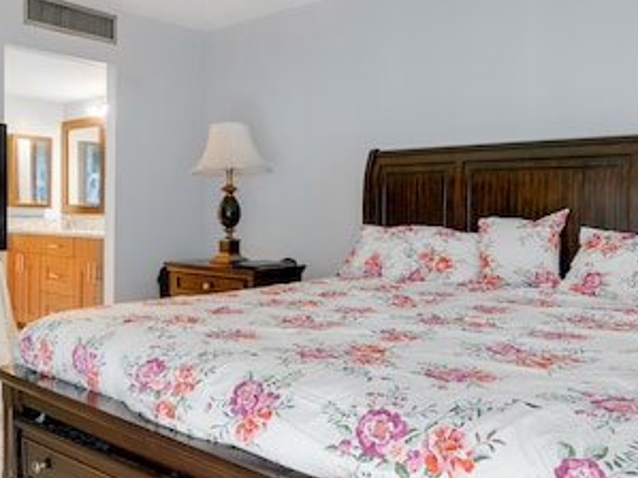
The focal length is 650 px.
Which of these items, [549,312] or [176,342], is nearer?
[176,342]

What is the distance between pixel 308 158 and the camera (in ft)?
14.3

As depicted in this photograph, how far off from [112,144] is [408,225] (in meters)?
2.13

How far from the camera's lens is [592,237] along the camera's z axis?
9.64ft

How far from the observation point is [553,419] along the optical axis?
1135 millimetres

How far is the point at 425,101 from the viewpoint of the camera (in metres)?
3.82

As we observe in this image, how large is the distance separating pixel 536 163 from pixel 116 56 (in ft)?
9.23

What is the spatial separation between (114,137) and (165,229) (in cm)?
76

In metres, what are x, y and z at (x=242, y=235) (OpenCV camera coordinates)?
(-0.58, -0.02, 4.78)

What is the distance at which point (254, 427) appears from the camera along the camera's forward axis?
1377mm

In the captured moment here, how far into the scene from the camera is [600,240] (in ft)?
9.49

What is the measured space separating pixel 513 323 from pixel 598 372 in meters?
0.65

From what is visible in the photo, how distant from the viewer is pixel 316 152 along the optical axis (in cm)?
430

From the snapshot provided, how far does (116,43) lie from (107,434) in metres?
3.35

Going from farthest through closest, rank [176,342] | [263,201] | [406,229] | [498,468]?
1. [263,201]
2. [406,229]
3. [176,342]
4. [498,468]

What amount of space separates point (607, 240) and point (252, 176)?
2.54 meters

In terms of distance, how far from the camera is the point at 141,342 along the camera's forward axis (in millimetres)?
1750

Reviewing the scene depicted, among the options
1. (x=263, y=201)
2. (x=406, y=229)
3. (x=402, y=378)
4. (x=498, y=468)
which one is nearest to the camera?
(x=498, y=468)

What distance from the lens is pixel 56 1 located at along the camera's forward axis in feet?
13.0

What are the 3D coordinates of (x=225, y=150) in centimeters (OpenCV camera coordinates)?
(-61, -56, 413)

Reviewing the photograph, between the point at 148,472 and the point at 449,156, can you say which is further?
the point at 449,156

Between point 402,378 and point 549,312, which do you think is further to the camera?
point 549,312

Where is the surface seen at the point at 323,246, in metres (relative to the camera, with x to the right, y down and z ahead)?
(0.02, 0.05, 4.28)
